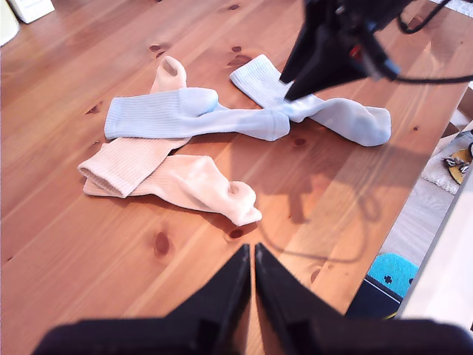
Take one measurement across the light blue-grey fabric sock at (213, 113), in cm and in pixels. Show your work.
Real span ≈ 23.4 cm
Endpoints: (108, 112), (285, 114)
Span in the image = √((285 − 108)² + (114 − 112)²) = 177 px
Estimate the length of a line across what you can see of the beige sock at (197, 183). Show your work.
Real span ≈ 13.3 cm
Endpoints: (153, 171), (255, 200)
Span in the image = √((255 − 153)² + (200 − 171)²) = 106 px
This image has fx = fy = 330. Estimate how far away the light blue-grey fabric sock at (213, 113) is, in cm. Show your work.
Distance from the camera = focal length × real span / span in the image = 330 × 23.4 / 177 = 43.6 cm
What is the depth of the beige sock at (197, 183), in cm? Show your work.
Distance from the camera = focal length × real span / span in the image = 330 × 13.3 / 106 = 41.4 cm
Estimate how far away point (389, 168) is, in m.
0.43
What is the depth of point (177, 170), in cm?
40.9
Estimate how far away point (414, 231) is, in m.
1.18
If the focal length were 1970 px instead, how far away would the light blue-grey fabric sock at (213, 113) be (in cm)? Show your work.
Distance from the camera = focal length × real span / span in the image = 1970 × 23.4 / 177 = 260.4 cm
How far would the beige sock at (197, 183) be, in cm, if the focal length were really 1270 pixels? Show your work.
Distance from the camera = focal length × real span / span in the image = 1270 × 13.3 / 106 = 159.3 cm
